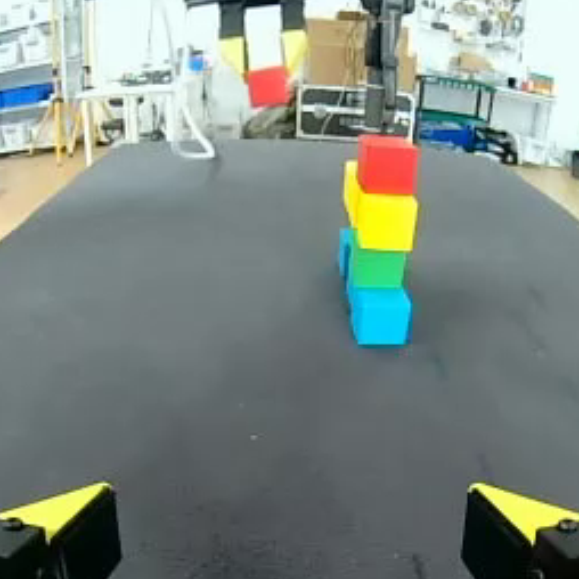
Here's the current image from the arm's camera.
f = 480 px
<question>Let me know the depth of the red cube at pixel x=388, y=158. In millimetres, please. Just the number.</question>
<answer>263</answer>
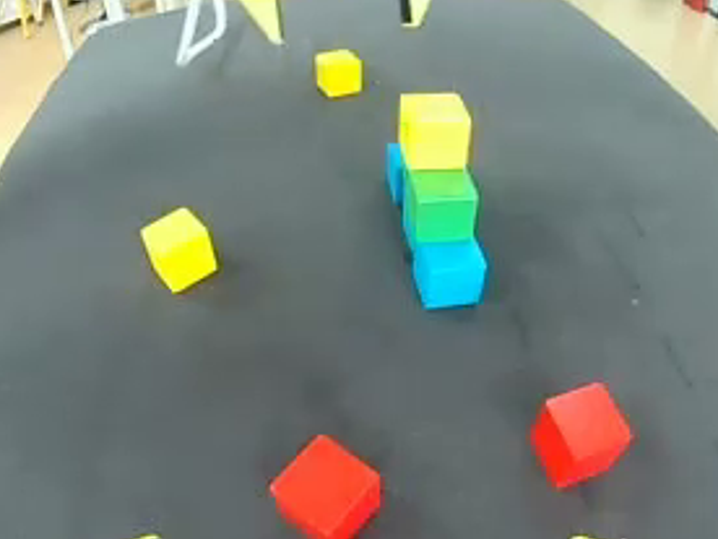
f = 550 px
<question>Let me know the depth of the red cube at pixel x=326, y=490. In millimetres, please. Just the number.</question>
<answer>198</answer>
